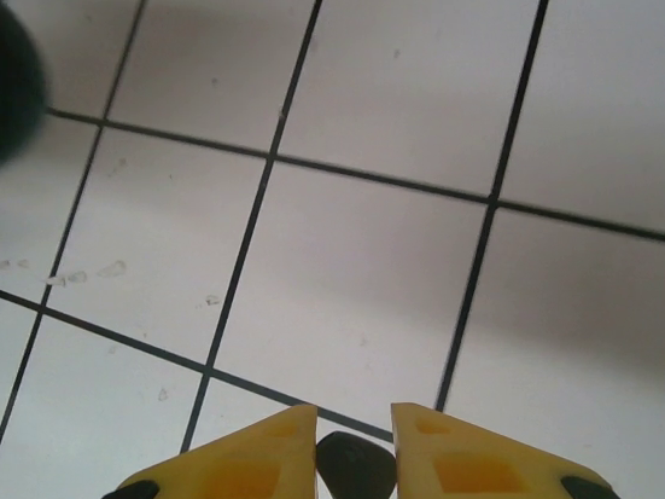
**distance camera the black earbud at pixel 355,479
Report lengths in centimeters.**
Approx. 8.5 cm

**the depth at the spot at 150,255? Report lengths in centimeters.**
Approx. 23.0 cm

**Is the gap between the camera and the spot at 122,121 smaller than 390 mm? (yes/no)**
Yes

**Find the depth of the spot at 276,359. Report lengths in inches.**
Approx. 8.0 in

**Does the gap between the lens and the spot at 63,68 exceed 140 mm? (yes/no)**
Yes

